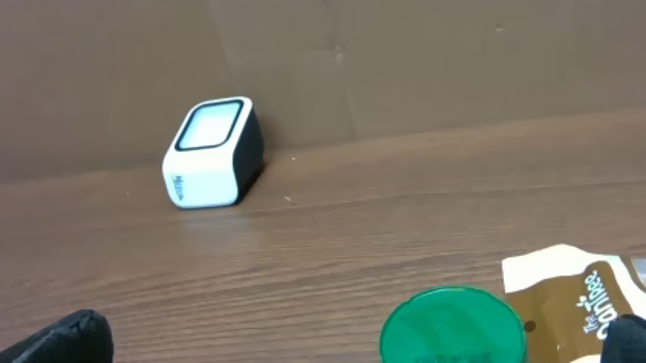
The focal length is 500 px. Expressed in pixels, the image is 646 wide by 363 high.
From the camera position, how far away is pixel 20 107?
791 mm

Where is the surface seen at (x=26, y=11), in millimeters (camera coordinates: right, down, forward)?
(-399, -231, 697)

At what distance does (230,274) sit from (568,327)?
28.8cm

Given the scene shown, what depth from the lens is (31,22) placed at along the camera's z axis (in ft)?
2.313

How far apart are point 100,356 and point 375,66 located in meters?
0.544

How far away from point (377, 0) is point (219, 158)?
0.252 m

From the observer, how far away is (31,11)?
2.283 ft

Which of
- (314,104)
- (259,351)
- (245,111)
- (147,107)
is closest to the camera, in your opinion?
(259,351)

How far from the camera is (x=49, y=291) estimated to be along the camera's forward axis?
0.509 m

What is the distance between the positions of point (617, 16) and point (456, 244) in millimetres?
321

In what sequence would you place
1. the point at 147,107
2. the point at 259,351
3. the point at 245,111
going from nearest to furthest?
the point at 259,351 < the point at 245,111 < the point at 147,107

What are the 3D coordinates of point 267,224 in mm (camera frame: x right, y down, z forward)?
(-55, 43, 517)

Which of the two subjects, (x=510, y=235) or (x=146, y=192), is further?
(x=146, y=192)

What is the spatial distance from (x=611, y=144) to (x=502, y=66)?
0.494 ft

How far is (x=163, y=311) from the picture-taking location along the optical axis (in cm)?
43.3

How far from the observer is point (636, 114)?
1.707 ft

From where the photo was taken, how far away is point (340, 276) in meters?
0.413

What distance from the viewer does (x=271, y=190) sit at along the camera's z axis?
581 millimetres

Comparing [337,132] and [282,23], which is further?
[337,132]

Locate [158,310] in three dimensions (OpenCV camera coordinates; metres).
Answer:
(-0.137, 0.108, 0.437)

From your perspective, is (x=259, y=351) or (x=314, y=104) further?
(x=314, y=104)

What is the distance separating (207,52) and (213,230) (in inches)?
9.91

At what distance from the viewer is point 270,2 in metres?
0.595
